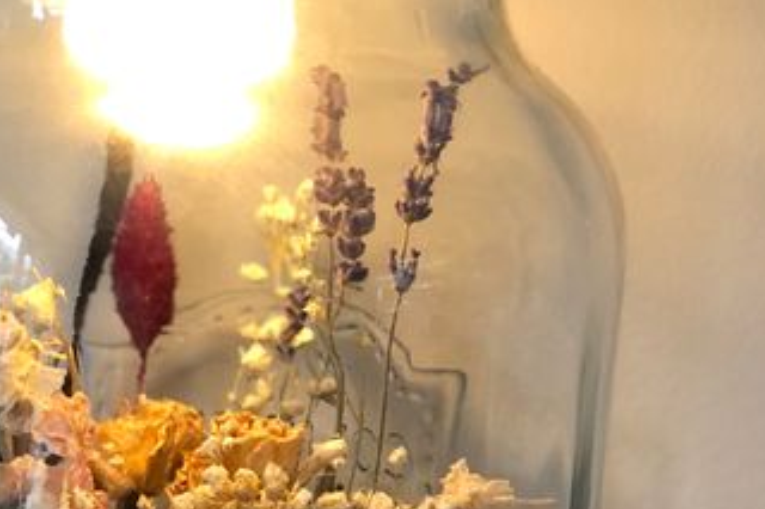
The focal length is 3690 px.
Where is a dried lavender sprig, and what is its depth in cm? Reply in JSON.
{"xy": [433, 139], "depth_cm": 67.8}
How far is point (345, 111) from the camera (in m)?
0.685
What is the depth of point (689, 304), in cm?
77.4
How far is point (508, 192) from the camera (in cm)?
69.6
